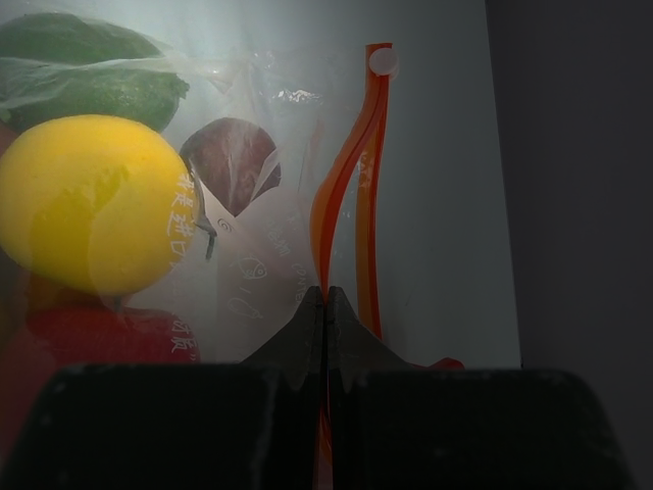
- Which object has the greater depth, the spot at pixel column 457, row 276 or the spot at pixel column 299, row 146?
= spot at pixel column 457, row 276
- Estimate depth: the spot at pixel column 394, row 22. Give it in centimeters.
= 40.8
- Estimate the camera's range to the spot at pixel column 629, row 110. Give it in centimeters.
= 50.6
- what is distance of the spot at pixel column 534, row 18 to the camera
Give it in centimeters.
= 54.7
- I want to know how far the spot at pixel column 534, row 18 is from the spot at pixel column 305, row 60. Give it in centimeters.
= 41.7
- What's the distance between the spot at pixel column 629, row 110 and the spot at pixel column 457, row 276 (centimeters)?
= 31.2
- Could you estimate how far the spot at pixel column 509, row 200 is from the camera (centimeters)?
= 64.9
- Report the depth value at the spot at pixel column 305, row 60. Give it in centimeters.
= 32.2
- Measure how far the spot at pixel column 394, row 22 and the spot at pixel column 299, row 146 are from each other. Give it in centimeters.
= 20.7
